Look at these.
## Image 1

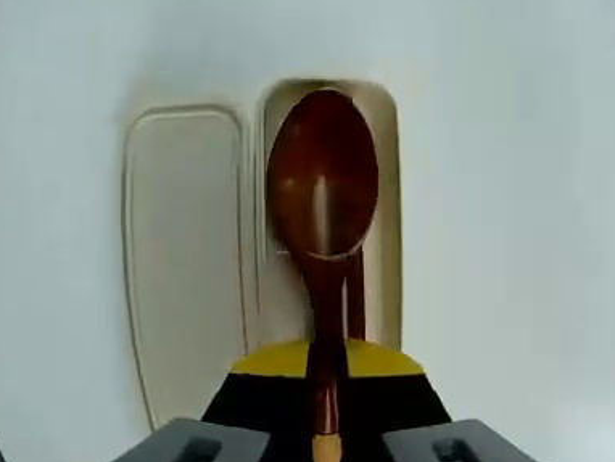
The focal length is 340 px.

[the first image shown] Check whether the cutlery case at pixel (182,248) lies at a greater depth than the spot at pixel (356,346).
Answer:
yes
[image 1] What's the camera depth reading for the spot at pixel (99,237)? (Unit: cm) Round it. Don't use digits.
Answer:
thirteen centimetres
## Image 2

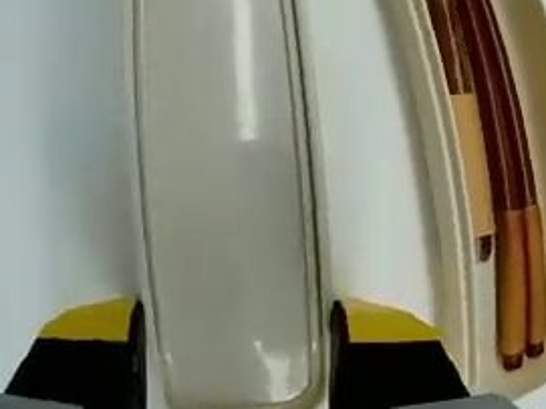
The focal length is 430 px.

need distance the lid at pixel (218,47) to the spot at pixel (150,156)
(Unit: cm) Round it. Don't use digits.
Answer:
four centimetres
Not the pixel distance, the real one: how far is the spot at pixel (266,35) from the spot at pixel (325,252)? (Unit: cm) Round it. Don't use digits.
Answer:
seven centimetres
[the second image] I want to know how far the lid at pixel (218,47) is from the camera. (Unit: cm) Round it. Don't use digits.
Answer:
twelve centimetres
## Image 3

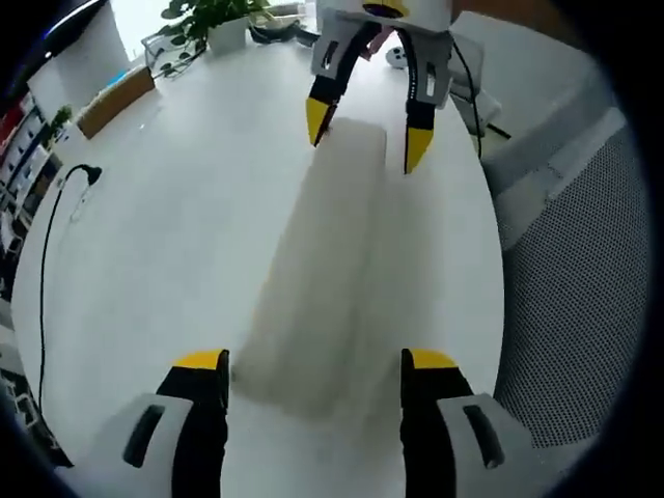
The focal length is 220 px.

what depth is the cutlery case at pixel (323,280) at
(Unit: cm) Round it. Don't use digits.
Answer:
fourteen centimetres
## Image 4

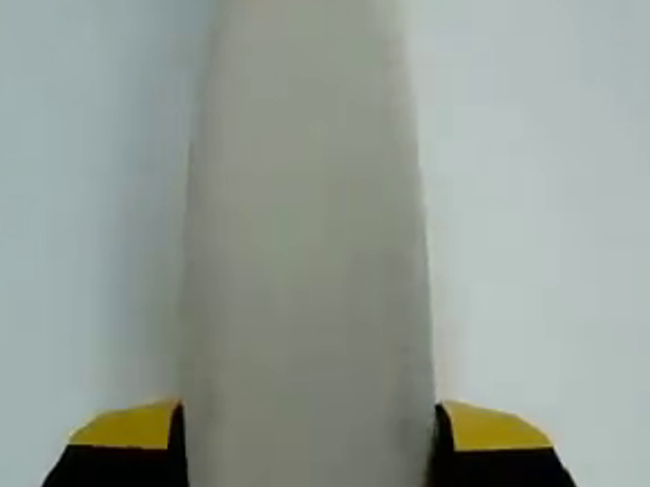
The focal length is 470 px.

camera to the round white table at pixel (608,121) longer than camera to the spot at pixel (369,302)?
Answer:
yes
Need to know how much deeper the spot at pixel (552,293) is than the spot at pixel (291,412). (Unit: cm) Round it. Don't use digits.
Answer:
five centimetres
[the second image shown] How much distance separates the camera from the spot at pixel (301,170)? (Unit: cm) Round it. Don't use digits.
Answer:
thirteen centimetres
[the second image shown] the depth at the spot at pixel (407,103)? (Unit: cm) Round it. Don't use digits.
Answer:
thirteen centimetres
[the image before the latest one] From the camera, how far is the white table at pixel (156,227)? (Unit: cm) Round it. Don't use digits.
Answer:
seventeen centimetres
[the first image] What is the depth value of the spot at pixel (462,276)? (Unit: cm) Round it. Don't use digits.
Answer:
fifteen centimetres
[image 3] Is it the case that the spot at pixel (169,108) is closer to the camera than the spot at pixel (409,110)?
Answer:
no
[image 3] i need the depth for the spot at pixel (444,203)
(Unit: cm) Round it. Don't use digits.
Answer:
eighteen centimetres
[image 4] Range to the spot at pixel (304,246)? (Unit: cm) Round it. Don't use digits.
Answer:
ten centimetres
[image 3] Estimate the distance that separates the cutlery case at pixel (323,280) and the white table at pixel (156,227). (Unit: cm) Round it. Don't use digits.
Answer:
seventeen centimetres
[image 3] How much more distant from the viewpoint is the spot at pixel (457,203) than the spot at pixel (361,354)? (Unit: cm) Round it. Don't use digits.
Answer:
five centimetres
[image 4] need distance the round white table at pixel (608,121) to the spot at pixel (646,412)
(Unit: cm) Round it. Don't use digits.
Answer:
eleven centimetres
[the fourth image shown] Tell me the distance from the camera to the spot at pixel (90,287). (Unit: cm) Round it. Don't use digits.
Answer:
fourteen centimetres
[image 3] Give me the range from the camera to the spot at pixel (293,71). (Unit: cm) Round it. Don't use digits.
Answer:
thirty-two centimetres
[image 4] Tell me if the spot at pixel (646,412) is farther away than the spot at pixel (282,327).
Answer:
yes
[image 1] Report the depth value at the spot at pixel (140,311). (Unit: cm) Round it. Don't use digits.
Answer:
thirteen centimetres
